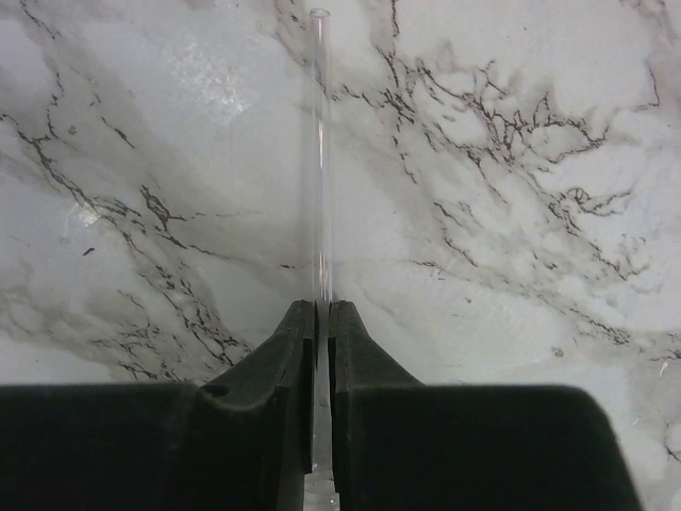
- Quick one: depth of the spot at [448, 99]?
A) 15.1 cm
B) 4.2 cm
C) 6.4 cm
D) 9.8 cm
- A
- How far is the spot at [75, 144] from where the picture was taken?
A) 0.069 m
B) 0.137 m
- B
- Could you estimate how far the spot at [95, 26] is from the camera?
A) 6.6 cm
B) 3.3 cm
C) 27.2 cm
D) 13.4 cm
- D
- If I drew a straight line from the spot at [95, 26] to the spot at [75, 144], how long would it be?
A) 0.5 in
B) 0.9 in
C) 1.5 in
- C
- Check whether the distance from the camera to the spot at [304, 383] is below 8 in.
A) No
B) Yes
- B
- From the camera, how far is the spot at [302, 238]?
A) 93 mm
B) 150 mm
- B
